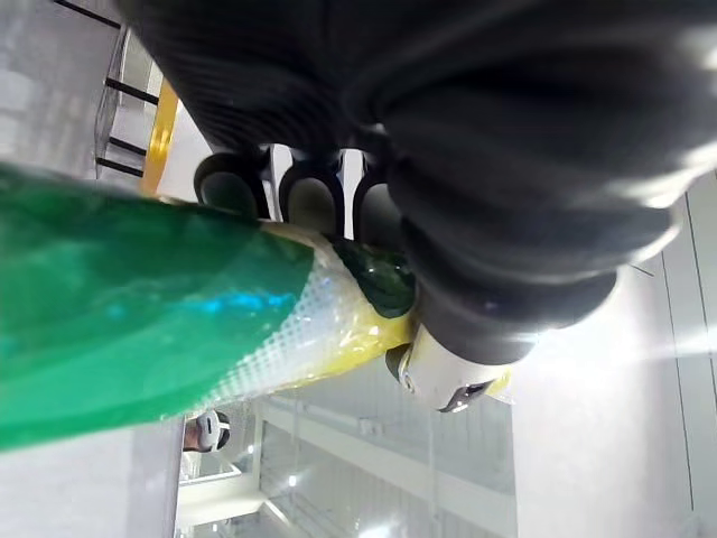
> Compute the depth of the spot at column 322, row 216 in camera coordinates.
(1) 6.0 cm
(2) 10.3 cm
2
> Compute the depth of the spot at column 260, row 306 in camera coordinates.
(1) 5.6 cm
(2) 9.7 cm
1
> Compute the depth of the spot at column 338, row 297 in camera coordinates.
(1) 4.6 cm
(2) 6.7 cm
2
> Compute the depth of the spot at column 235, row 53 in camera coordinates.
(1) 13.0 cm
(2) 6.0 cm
2
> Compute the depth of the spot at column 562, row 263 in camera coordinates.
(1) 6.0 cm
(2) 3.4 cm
1
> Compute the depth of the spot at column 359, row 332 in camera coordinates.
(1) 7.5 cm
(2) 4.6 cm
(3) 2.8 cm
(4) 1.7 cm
1
